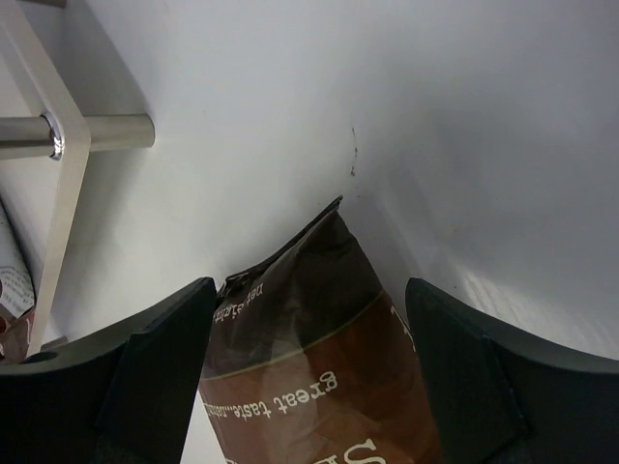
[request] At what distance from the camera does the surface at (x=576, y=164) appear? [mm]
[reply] approx. 129 mm
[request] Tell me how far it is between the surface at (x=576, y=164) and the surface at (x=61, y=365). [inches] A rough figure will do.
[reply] approx. 6 in
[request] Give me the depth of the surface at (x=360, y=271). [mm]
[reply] approx. 145 mm
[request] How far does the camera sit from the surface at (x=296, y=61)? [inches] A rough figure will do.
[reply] approx. 8 in
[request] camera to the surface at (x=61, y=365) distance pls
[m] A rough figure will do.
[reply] approx. 0.06 m
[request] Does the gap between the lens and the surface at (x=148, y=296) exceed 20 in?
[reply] no
